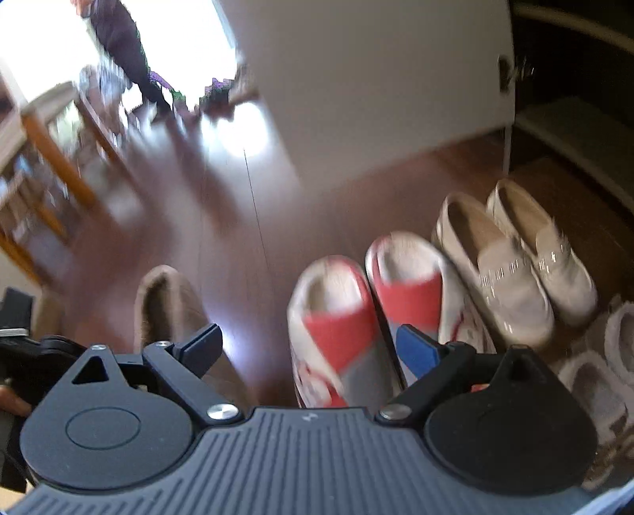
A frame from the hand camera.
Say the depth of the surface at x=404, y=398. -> 61 mm
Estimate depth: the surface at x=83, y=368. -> 63 mm
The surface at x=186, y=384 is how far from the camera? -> 67 mm
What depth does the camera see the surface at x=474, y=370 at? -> 72 mm
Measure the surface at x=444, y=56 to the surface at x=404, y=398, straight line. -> 326 mm
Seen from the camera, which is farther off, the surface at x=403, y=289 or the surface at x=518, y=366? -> the surface at x=403, y=289
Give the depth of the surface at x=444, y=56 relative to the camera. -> 236 mm
